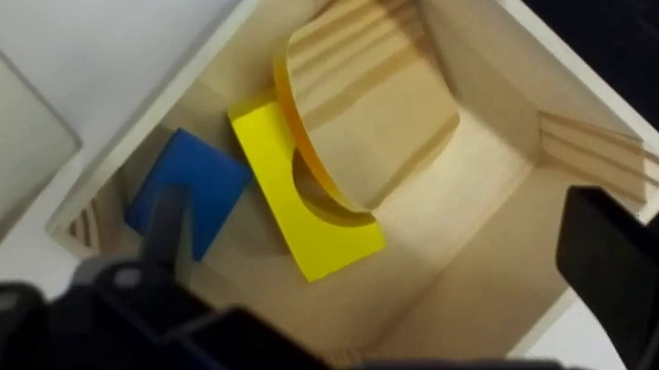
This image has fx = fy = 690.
<question>Where along the depth axis is point 106,99, counting from the camera? Reply in plain English.</question>
<answer>The distance between the camera and point 106,99 comes out to 23.1 cm.</answer>
<question>How far away from the viewer does point 510,10 sit? Reply in plain English.</question>
<answer>Seen from the camera, point 510,10 lies at a depth of 18.6 cm.</answer>
<question>What's the distance between point 106,99 and point 121,234? Reply in plain English.</question>
<answer>Measured in 3D, the distance from point 106,99 to point 121,234 is 5.2 cm.</answer>
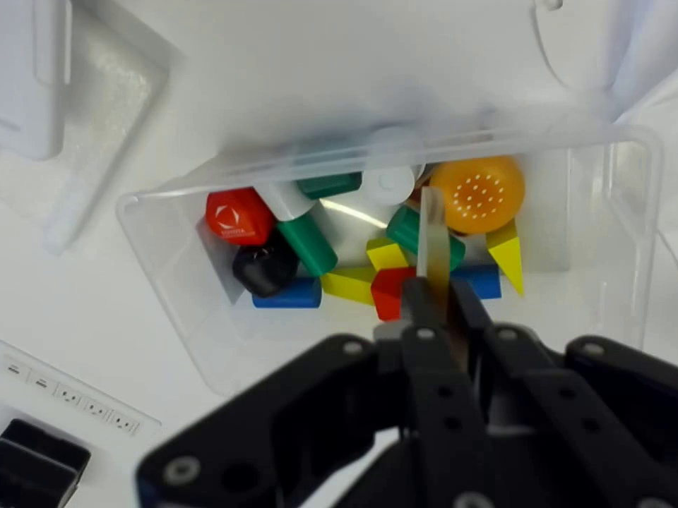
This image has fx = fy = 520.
<question>Where along the depth axis is point 231,164, counting from the camera? Reply in plain English.</question>
<answer>The distance between the camera and point 231,164 comes out to 38.9 cm.</answer>
<question>How far away from the viewer does point 482,437 sit? Reply in plain English.</question>
<answer>Seen from the camera, point 482,437 lies at a depth of 8.5 cm.</answer>
<question>What's the distance between point 533,480 and point 6,408? Reply in plain English.</question>
<answer>Measured in 3D, the distance from point 533,480 to point 6,408 is 81.4 cm.</answer>
